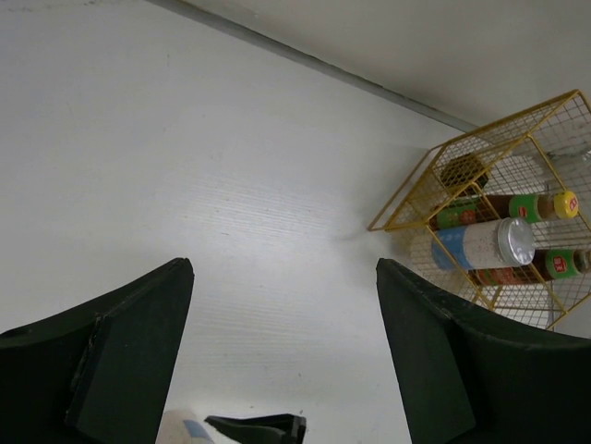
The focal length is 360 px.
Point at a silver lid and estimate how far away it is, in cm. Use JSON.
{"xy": [515, 235], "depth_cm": 41.7}
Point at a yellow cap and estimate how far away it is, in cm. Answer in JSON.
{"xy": [565, 201], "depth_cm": 41.0}
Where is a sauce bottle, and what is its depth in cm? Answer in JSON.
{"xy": [532, 207], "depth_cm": 43.7}
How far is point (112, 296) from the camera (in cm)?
10.1
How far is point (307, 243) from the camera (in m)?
0.506
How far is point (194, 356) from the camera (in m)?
0.419
